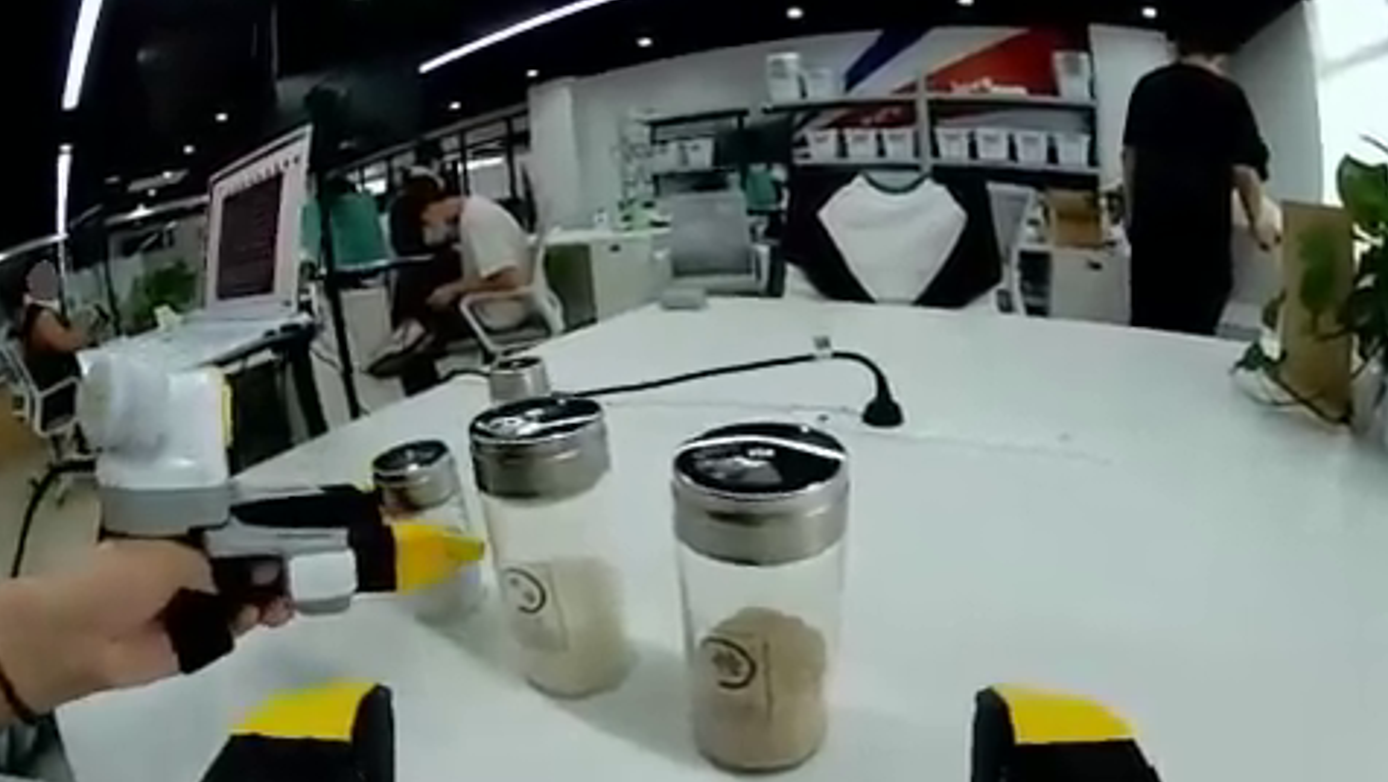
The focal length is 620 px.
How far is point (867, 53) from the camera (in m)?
4.494
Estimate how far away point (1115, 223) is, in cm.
225.6
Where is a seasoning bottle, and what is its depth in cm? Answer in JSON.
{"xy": [762, 491], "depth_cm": 16.1}
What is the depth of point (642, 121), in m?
5.662
